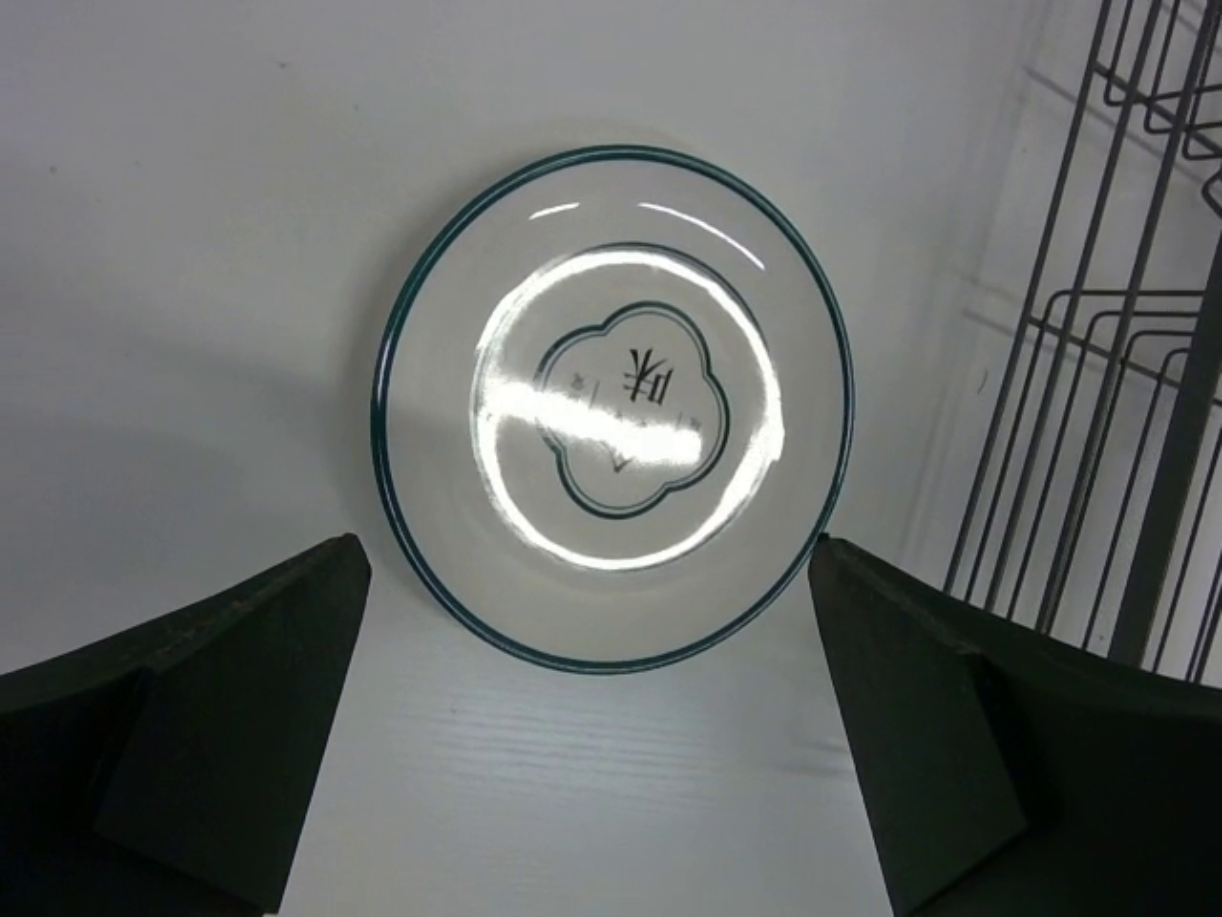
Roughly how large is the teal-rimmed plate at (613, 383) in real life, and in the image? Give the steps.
Actual size ≈ 18.2 cm
Edge pixels: (612, 146), (612, 671)
Size in the image = 671 - 146 = 525 px
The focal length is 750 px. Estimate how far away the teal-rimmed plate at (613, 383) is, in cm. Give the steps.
Depth = focal length · actual size / size in the image = 750 · 18.2 / 525 = 26.0 cm
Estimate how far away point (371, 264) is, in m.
0.233
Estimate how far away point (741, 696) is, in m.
0.309
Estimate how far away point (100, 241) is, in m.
0.205
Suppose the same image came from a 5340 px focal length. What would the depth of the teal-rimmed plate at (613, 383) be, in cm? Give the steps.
Depth = focal length · actual size / size in the image = 5340 · 18.2 / 525 = 185.1 cm
